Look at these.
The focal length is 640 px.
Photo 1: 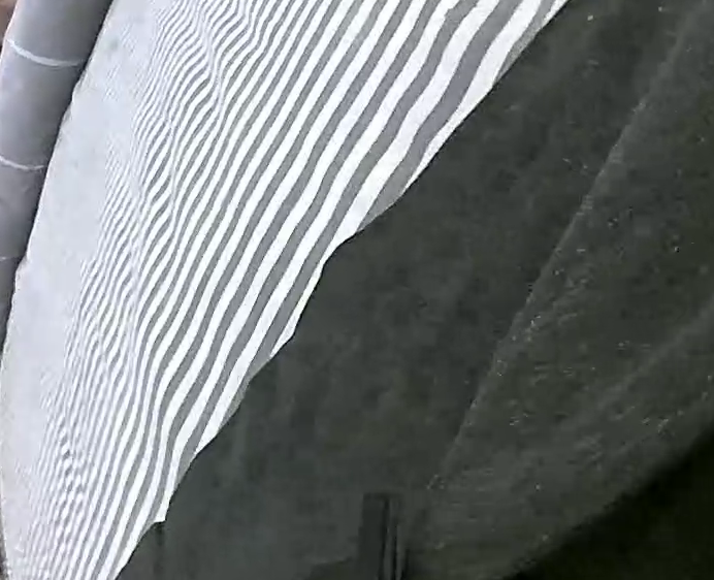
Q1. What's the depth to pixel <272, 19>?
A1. 12.6 in

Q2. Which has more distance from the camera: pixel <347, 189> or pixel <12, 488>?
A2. pixel <12, 488>

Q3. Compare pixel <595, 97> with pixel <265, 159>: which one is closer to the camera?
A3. pixel <595, 97>

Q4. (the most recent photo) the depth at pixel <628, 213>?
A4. 4.6 in

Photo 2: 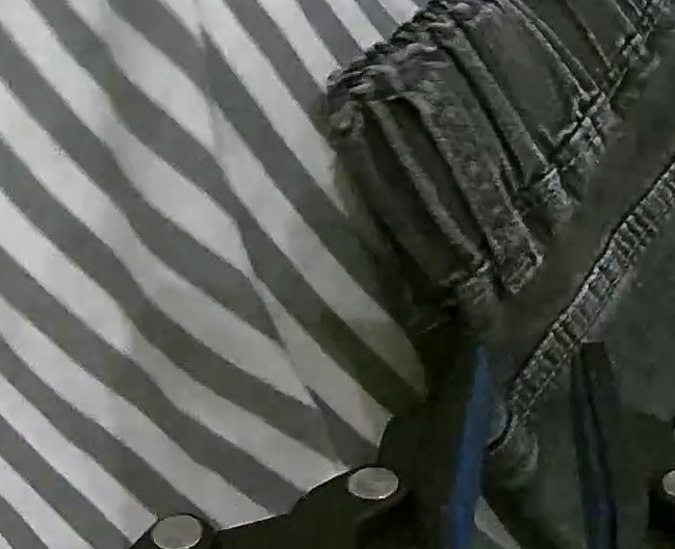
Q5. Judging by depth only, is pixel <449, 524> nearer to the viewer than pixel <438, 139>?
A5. yes

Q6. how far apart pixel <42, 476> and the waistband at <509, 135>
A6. 5.0 in

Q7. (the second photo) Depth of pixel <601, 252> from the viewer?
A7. 6.0 in

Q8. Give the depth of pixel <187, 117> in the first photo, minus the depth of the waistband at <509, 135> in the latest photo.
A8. 10.1 in

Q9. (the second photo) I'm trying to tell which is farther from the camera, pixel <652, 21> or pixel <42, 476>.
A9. pixel <652, 21>

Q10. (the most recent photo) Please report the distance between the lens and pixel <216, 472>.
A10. 4.8 in

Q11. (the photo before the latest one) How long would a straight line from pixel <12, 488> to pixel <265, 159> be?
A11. 31.3 in

